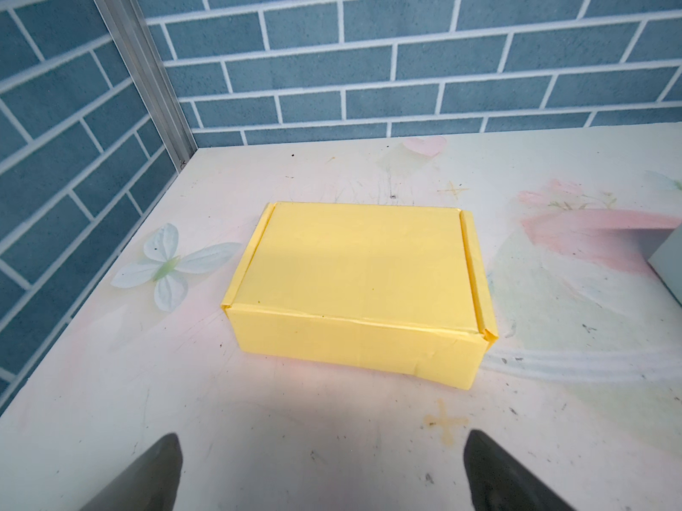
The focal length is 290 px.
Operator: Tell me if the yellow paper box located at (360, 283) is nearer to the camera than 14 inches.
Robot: Yes
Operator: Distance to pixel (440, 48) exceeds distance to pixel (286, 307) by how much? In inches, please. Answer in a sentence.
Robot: With pixel (286, 307) set to zero depth, pixel (440, 48) sits at 8.0 inches.
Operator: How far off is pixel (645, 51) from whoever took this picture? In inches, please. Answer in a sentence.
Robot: From where the picture was taken, pixel (645, 51) is about 14.3 inches away.
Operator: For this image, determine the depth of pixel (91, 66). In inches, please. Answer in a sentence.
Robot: Measured from the camera, pixel (91, 66) is 12.5 inches away.
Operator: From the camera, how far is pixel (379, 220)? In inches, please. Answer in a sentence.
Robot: The distance from the camera to pixel (379, 220) is 8.5 inches.
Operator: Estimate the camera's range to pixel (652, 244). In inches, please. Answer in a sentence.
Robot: Pixel (652, 244) lies at roughly 9.8 inches from the camera.
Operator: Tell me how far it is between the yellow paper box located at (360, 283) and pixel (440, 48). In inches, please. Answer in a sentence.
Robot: Going straight from the yellow paper box located at (360, 283) to pixel (440, 48) covers 13.0 inches.
